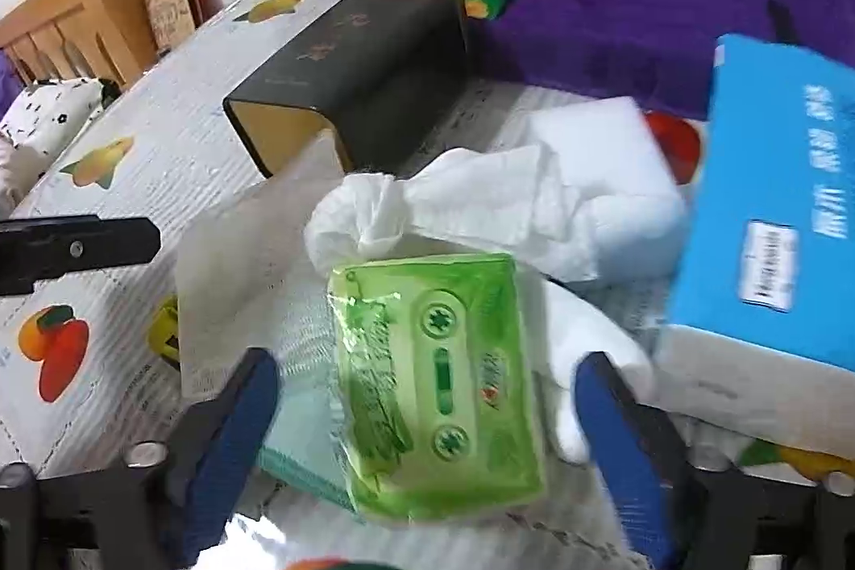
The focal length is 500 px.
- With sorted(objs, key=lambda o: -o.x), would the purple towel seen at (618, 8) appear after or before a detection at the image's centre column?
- Before.
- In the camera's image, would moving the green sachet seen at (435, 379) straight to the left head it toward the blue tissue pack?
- No.
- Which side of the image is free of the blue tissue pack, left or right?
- Left.
